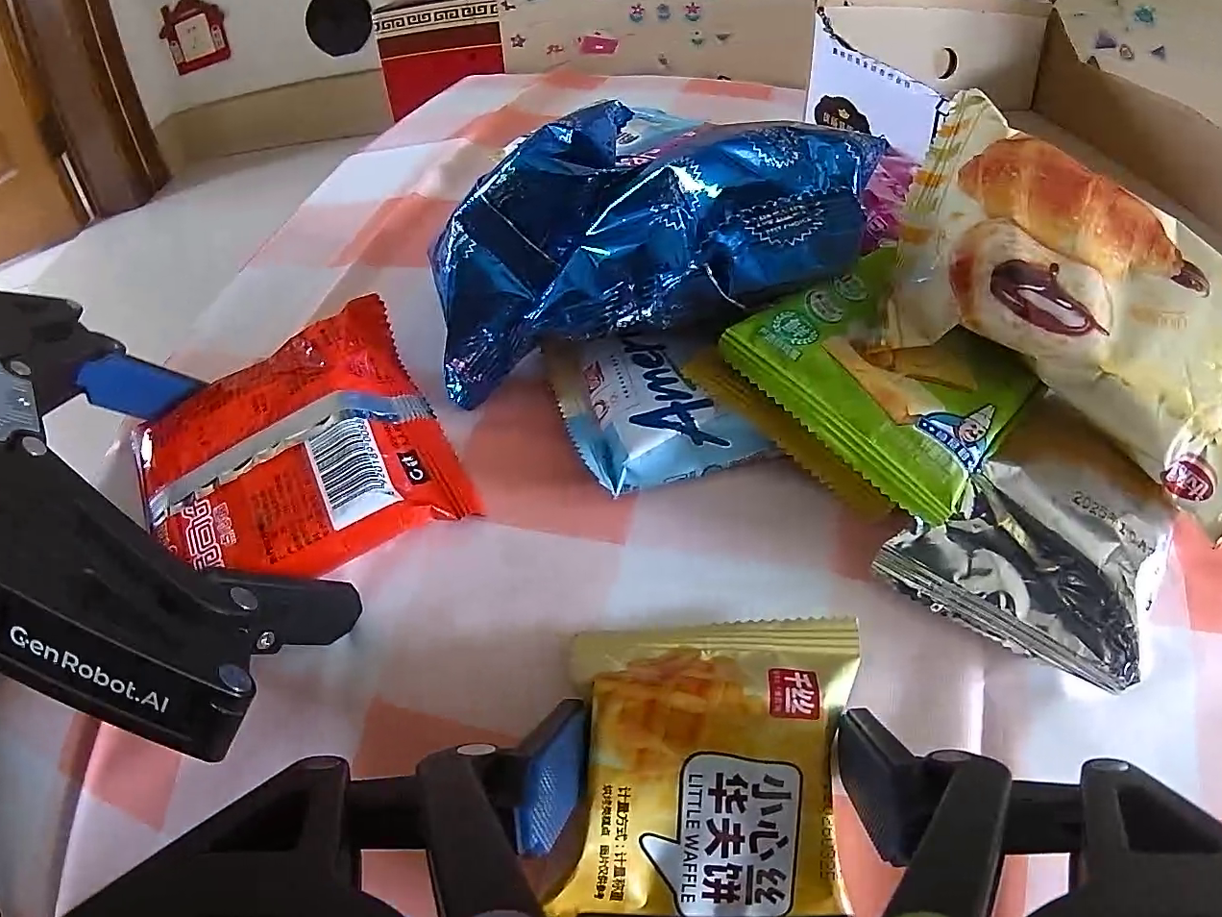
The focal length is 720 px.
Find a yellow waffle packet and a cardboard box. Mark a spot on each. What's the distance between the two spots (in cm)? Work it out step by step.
Yellow waffle packet: pixel (711, 724), depth ≈ 13.4 cm
Cardboard box: pixel (1116, 121), depth ≈ 31.9 cm
Difference in the image plane ≈ 37.8 cm
Depth difference = 31.9 − 13.4 = 18.5 cm
Total distance = √(difference in the image plane² + depth difference²) = √(37.8² + 18.5²) = 42.1 cm
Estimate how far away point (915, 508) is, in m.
0.163
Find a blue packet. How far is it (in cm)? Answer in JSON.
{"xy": [588, 234], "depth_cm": 17.6}
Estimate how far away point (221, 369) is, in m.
0.225
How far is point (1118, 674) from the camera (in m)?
0.153
